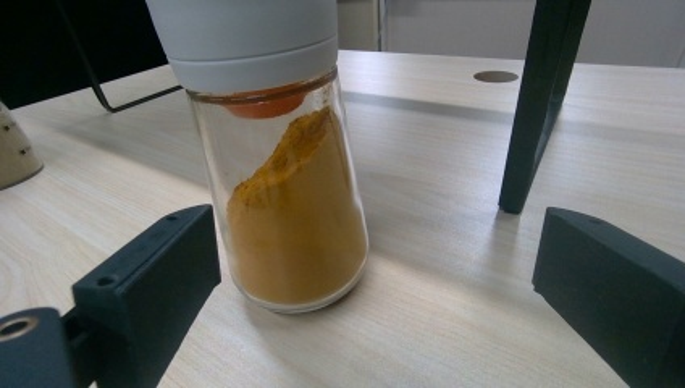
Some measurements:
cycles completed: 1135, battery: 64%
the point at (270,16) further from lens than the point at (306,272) no
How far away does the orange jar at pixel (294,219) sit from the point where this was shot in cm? 13.0cm.
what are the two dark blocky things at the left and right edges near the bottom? they look like the gripper's fingers.
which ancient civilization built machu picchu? the inca
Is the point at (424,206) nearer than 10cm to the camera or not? no
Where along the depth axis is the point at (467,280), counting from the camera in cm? Roughly 16.4cm.
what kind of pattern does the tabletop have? it has a light wood grain pattern.
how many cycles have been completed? 1135 cycles
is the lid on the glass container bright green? no, it's a pale grey-white
